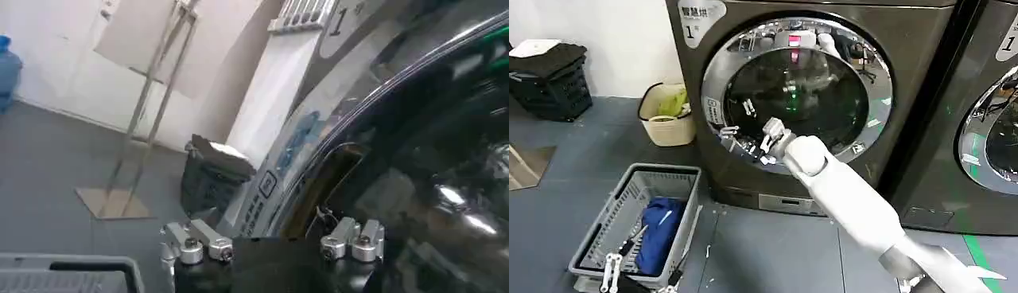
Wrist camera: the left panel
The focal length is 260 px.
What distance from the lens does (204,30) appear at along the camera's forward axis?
1272 millimetres

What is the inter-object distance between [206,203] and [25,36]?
2.29 metres

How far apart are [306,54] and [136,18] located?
3.001ft

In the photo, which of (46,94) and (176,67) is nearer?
(176,67)

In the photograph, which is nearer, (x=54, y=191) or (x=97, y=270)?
(x=97, y=270)

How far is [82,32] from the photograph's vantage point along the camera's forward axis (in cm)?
243.3

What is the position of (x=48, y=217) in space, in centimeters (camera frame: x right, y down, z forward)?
(-80.4, 25.7, 98.8)

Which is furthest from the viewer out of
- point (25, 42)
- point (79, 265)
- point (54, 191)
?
point (25, 42)

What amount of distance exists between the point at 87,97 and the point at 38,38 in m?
0.60

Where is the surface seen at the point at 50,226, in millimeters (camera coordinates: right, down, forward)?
(-757, 280, 941)

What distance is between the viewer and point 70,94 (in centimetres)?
249.8

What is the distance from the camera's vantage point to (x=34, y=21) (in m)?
2.23

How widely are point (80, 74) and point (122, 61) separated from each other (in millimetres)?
1809

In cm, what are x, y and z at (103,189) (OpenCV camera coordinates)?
(-81.2, 20.6, 136.8)

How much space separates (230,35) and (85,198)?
108.1cm

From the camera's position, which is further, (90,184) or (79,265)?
(90,184)

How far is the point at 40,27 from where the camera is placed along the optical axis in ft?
7.41

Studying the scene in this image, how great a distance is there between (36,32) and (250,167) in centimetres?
230.6

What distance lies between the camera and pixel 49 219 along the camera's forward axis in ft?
3.20

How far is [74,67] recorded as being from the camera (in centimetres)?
246.1

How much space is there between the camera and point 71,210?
1.08 meters

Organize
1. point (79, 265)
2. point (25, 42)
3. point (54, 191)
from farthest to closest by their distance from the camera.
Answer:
point (25, 42)
point (54, 191)
point (79, 265)

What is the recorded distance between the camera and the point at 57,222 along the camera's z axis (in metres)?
0.97
